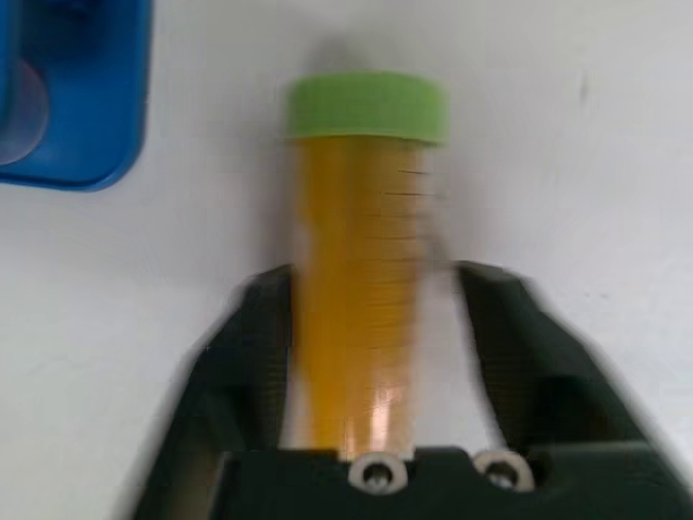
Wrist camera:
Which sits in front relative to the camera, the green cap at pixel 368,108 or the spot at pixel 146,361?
That would be the green cap at pixel 368,108.
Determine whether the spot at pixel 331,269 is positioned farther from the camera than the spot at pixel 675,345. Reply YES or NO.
NO
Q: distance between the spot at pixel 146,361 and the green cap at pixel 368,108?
About 91 millimetres, straight-line.
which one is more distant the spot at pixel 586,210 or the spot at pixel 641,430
The spot at pixel 586,210 is further away.
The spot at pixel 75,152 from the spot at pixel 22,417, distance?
77 millimetres
